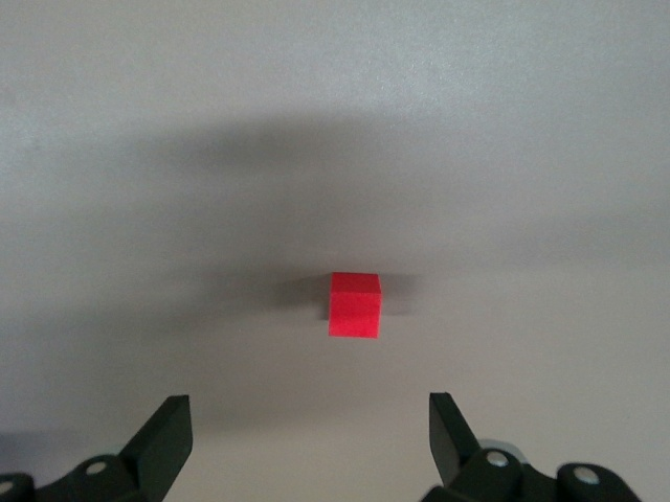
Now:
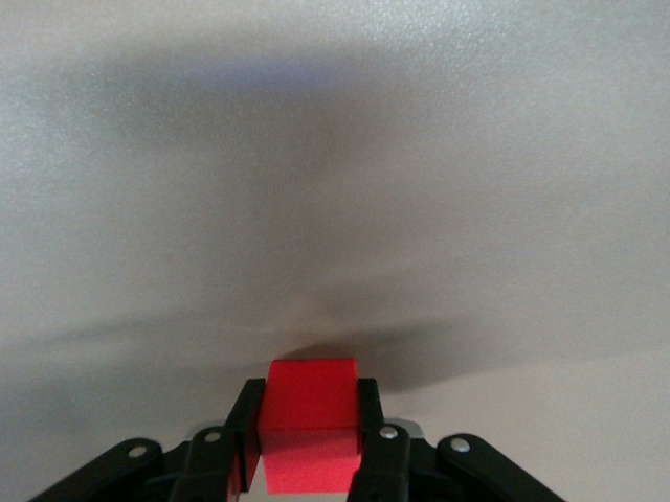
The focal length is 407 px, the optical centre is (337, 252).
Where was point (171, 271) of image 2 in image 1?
[290, 214]
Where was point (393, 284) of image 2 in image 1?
[403, 232]
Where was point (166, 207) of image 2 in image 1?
[295, 180]
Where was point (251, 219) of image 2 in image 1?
[337, 190]
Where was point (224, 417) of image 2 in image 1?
[299, 306]
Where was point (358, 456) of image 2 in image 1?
[380, 312]
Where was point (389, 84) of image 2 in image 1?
[411, 132]
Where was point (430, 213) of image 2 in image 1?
[425, 195]
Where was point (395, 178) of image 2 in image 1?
[409, 176]
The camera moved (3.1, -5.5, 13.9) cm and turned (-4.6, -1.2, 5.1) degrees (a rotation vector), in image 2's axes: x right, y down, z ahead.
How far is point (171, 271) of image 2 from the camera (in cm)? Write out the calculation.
Same point in image 1: (290, 214)
Lens distortion: small
Corrected for the turn = (290, 214) rotated by (4.6, 1.2, -5.1) degrees = (293, 185)
Parallax in x = 293 - 171 = 122 px
Pixels from centre = 293 - 337 = -44 px
Depth = (focal length * move right - pixels from centre * move ahead) / parallax = (407 * 3.1 - (-44) * 13.9) / 122 = (1261.7 - (-611.6)) / 122 = 1873.3 / 122 = 15.4 cm
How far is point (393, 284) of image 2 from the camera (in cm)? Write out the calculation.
Same point in image 1: (403, 232)
Lens distortion: small
Corrected for the turn = (403, 232) rotated by (4.6, 1.2, -5.1) degrees = (409, 193)
Parallax in y = 193 - 284 = -91 px
Pixels from centre = 193 - 252 = -59 px
Depth = (focal length * move down - pixels from centre * move ahead) / parallax = (407 * (-5.5) - (-59) * 13.9) / (-91) = (-2238.5 - (-820.1)) / (-91) = -1418.4 / (-91) = 15.6 cm
